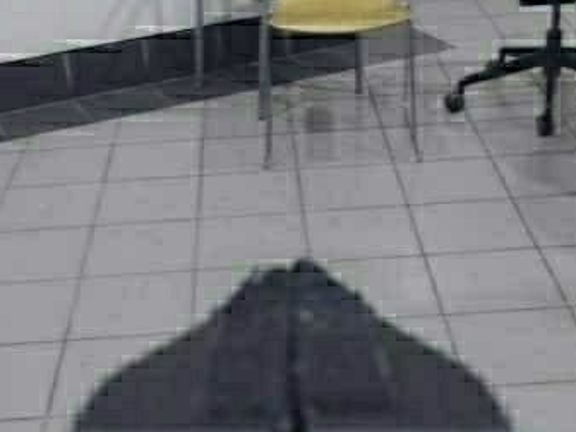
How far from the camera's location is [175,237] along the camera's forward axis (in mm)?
2698

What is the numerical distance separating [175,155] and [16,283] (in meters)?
0.727

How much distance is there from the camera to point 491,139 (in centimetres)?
308.2

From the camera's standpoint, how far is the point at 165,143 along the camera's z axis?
126.04 inches

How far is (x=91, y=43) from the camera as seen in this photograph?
3521 mm

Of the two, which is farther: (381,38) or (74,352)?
(381,38)

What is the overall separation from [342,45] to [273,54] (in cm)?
25.8

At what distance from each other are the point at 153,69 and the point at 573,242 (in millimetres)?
1629

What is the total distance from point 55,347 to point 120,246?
0.427 meters

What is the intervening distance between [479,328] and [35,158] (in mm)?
1487

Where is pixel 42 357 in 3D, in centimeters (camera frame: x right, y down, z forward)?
(-50.0, 28.9, 228.1)

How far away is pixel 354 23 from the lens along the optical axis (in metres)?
2.873

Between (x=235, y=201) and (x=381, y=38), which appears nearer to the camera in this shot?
(x=235, y=201)

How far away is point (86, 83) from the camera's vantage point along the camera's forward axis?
140.13 inches

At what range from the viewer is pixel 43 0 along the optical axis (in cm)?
341.0

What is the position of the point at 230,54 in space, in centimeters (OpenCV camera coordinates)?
(-18.9, -53.7, 370.3)

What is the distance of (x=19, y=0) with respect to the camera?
3.385m

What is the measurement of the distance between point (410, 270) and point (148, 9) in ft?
4.903

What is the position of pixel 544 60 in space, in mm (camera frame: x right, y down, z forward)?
(752, -456, 3243)

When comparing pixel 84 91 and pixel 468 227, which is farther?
pixel 84 91

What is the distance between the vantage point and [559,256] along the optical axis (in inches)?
97.94
